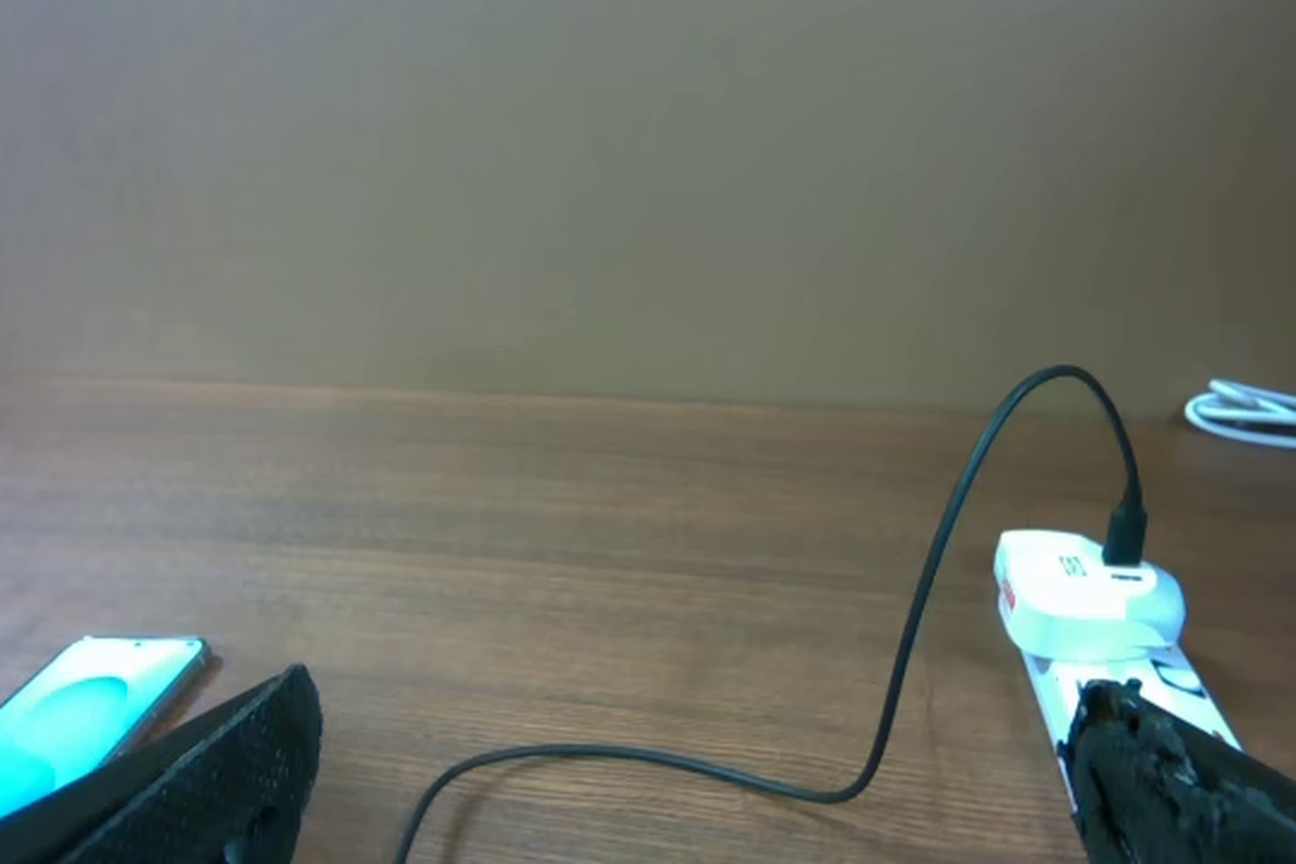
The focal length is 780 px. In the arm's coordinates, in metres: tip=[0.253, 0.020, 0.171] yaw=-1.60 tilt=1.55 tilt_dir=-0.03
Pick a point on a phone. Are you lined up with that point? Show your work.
Phone: pixel (87, 706)
Spot straight below the gripper: below the image
Gap right in the image ≈ -0.261 m
Gap up in the image ≈ 0.175 m
Image right, in the arm's axes = (cos(yaw), sin(yaw)) = (cos(-1.60), sin(-1.60)) = (-0.029, -1.000)
Image up, in the arm's axes = (-sin(yaw), cos(yaw)) = (1.000, -0.029)
Move = gap right × image right + gap up × image up = -0.261 × (-0.029, -1.000) + 0.175 × (1.000, -0.029) = (0.183, 0.256) m
Target = tip + move = (0.253, 0.020) + (0.183, 0.256) = (0.436, 0.276) m
Distance to move = √(0.183² + 0.256²) = 0.315 m
Lined up (within 0.02 m)? 0.315 ≥ 0.02, so no
